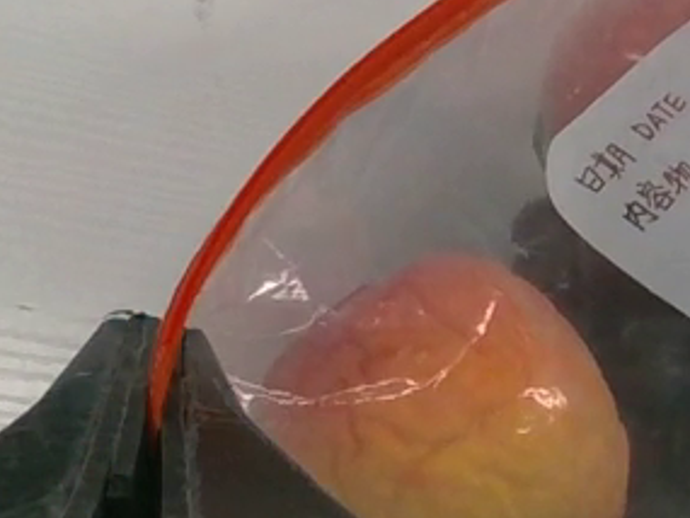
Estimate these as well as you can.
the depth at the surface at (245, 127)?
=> 33.1 centimeters
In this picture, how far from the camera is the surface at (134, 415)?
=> 11.1 centimeters
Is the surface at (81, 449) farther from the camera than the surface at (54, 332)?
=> no
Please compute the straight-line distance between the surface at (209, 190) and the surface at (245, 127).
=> 2.4 centimeters
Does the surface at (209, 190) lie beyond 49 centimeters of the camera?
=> no
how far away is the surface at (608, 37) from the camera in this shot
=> 20.9 centimeters
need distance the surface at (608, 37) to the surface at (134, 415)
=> 13.6 centimeters
